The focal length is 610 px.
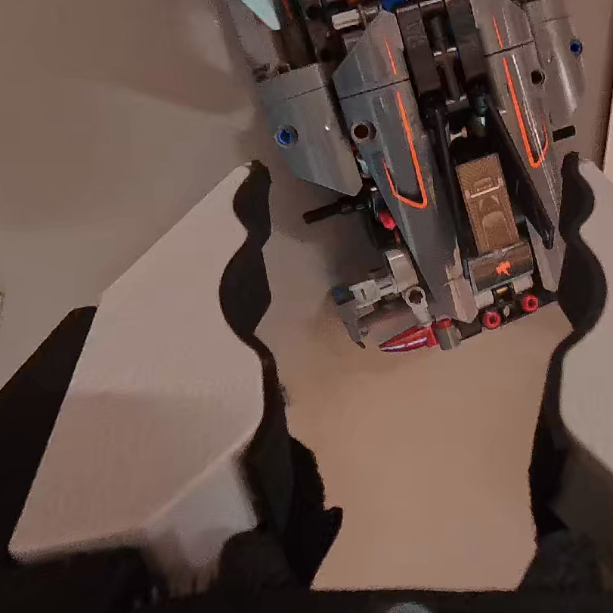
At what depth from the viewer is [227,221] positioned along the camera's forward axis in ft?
0.363

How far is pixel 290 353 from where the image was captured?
0.271 m

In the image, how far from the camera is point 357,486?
0.286 m

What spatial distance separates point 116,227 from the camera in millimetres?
255

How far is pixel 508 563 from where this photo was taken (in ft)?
0.982

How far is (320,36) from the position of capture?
21.0 centimetres
